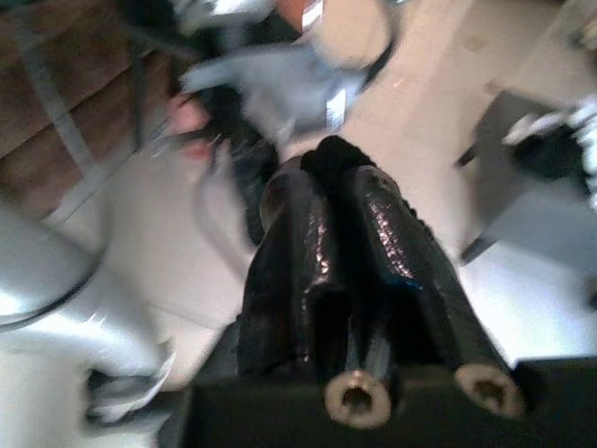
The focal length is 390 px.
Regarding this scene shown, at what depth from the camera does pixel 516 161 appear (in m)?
0.93

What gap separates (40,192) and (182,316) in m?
0.42

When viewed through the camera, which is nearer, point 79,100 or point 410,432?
point 410,432

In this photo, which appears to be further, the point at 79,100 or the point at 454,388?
the point at 79,100

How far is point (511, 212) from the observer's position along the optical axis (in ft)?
2.93

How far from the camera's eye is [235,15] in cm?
20.0

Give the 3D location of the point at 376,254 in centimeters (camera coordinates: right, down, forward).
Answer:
(1.4, 0.5, 6.7)

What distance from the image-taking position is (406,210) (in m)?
0.08

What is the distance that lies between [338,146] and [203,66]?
0.461ft

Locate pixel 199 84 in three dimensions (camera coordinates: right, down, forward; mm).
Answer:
(-54, -76, 202)

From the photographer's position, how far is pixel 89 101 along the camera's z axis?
33.50 inches

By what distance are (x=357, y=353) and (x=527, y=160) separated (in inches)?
40.28

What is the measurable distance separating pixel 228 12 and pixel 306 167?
150 mm

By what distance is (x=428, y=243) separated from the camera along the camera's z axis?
7.0 cm

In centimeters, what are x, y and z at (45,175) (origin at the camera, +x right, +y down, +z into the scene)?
(-55.9, -10.7, 82.1)

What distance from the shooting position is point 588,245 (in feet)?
2.90

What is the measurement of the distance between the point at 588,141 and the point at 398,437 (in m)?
1.07

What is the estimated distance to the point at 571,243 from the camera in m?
0.89

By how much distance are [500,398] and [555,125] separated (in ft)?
3.49

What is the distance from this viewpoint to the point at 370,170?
0.273 feet
